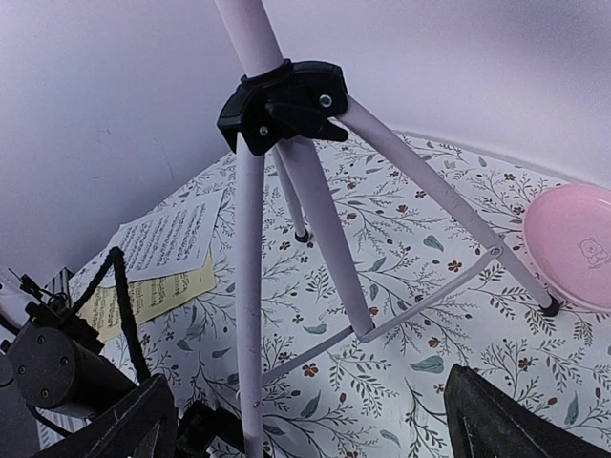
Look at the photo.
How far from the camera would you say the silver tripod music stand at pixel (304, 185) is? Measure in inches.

around 6.7 inches

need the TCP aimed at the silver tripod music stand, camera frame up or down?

up

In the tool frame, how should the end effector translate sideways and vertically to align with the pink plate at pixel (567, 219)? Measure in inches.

right 13.1 inches / down 1.7 inches

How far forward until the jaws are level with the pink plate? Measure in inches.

around 9.2 inches

